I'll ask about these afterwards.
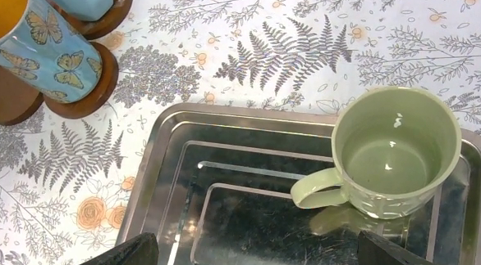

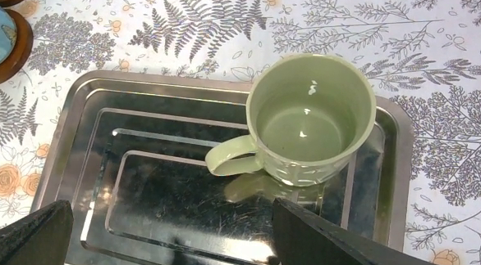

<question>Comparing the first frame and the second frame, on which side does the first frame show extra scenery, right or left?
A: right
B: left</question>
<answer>B</answer>
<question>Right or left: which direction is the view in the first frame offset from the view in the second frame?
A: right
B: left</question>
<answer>B</answer>
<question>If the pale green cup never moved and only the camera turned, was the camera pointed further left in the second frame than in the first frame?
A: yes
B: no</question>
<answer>B</answer>
